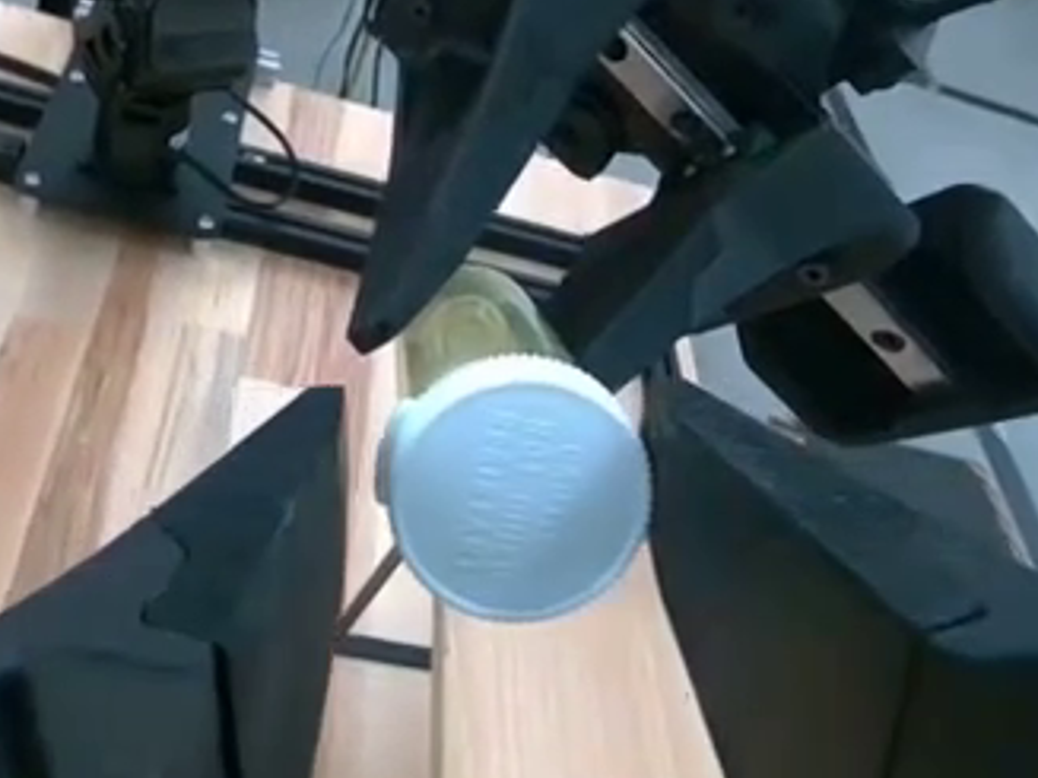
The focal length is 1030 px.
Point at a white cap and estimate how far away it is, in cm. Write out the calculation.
Location: (515, 474)
Opposite edges: (456, 369), (576, 607)
Span in pixels = √((576 − 456)² + (607 − 369)²) = 267 px
Actual span ≈ 2.7 cm
Depth = focal length × actual span / span in pixels = 1030 × 2.7 / 267 = 10.4 cm
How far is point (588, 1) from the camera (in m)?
0.163
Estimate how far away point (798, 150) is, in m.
0.173
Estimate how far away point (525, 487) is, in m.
0.103
